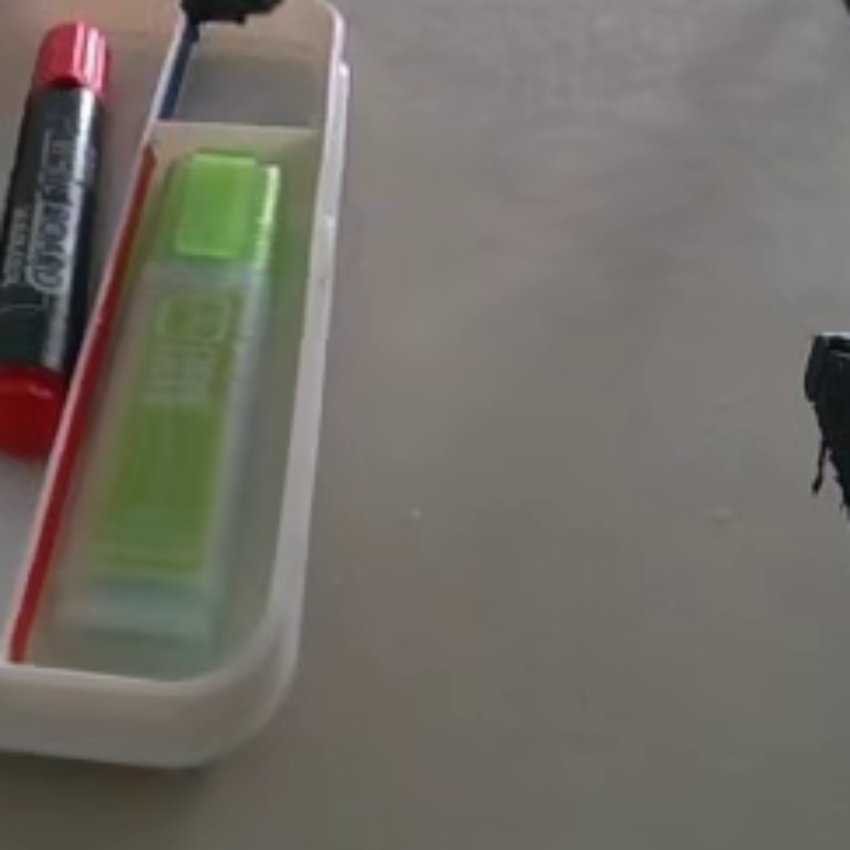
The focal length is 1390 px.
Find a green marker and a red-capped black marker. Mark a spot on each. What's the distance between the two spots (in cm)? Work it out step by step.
Green marker: pixel (145, 571), depth ≈ 20.0 cm
Red-capped black marker: pixel (36, 299), depth ≈ 23.7 cm
Offset across the image ≈ 4.5 cm
Depth offset = 23.7 − 20.0 = 3.7 cm
Total distance = √(offset across the image² + depth offset²) = √(4.5² + 3.7²) = 5.8 cm
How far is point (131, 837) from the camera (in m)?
0.174
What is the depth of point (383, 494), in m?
0.221
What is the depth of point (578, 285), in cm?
26.2
